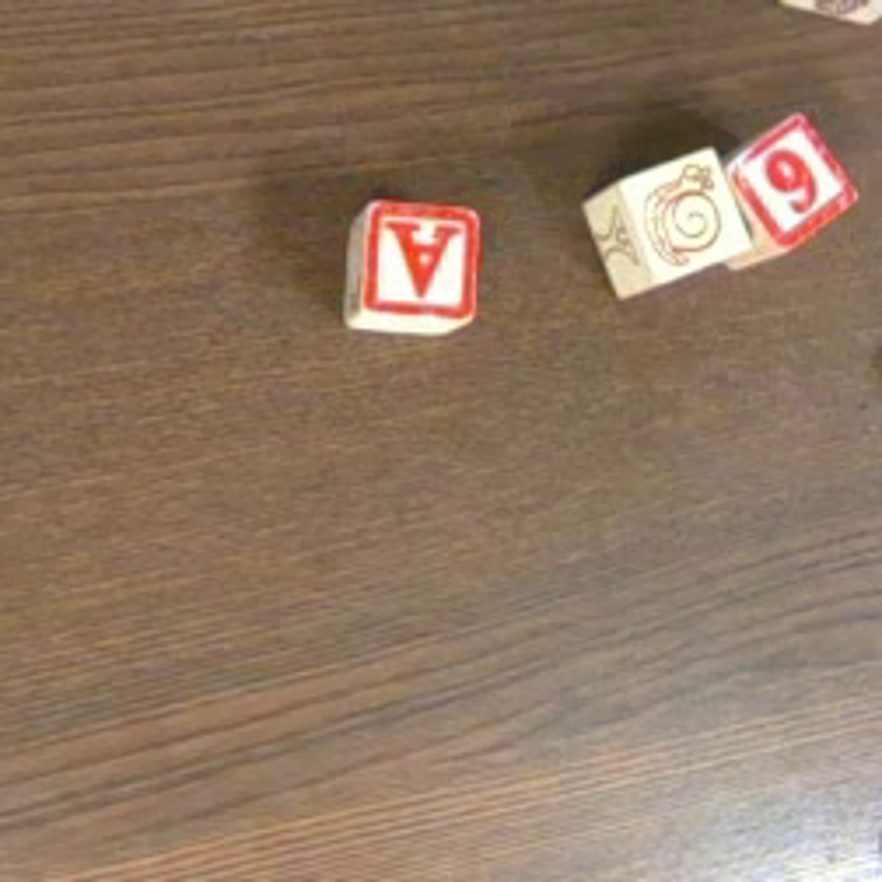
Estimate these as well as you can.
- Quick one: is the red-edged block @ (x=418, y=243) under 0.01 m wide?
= no
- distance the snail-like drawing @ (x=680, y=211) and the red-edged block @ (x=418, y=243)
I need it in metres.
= 0.07
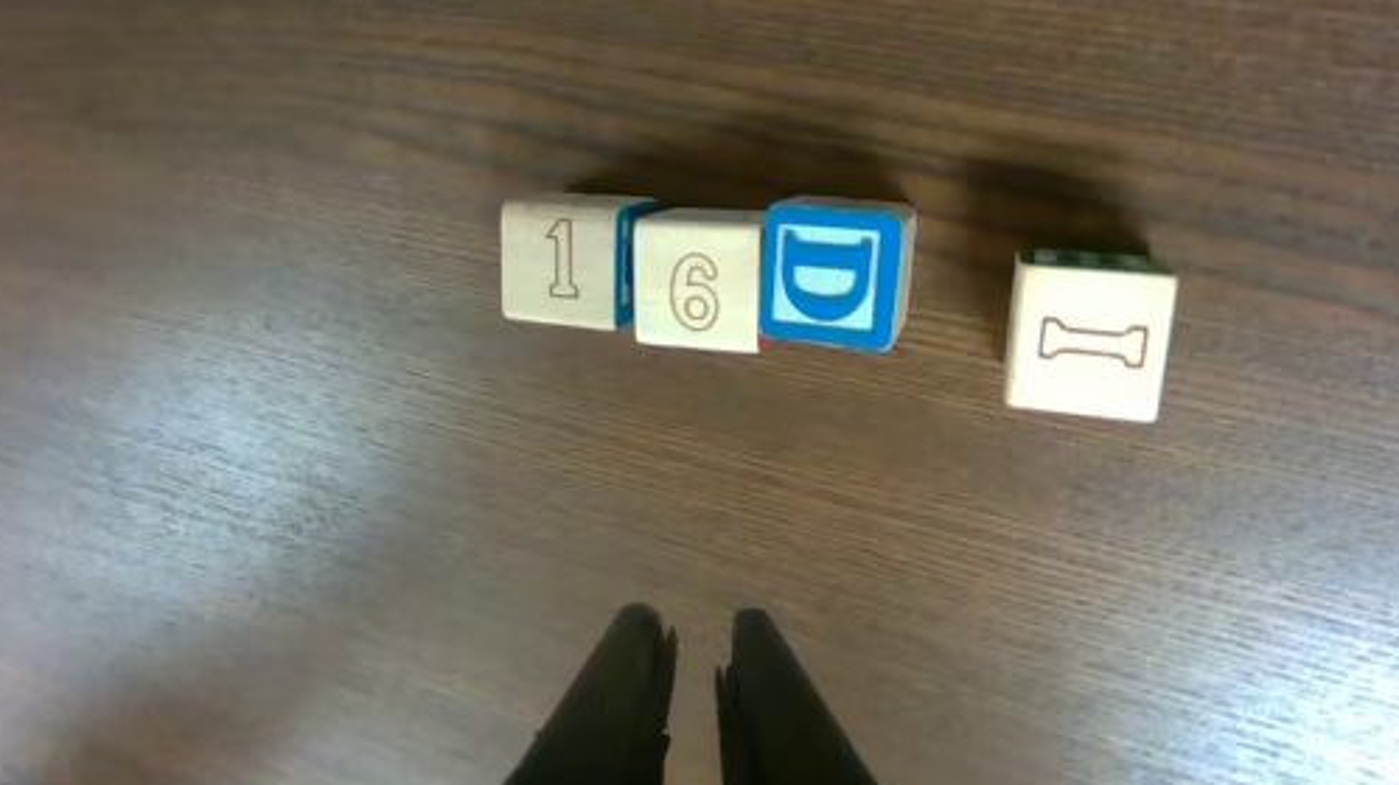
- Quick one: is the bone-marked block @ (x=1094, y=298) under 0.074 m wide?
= yes
